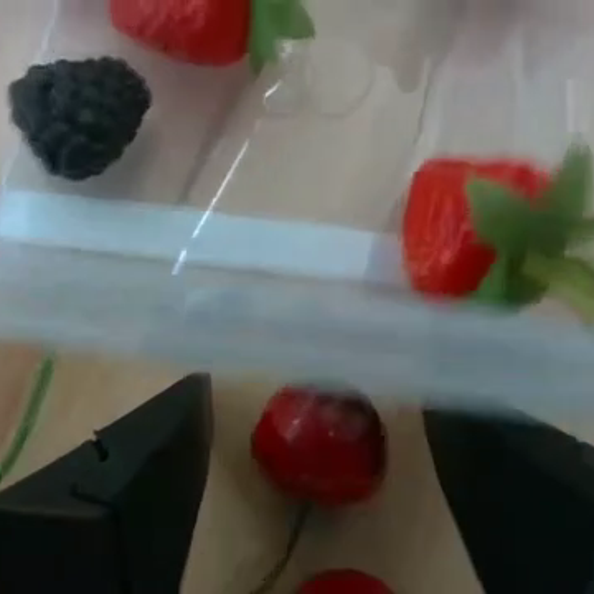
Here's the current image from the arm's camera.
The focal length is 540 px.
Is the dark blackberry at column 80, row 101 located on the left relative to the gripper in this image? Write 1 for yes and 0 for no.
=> 1
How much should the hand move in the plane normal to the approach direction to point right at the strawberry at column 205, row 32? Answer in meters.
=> left: 0.03 meters, up: 0.07 meters
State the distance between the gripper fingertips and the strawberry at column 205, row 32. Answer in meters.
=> ~0.09 meters
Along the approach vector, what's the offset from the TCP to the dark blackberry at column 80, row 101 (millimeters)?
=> ~28 millimeters
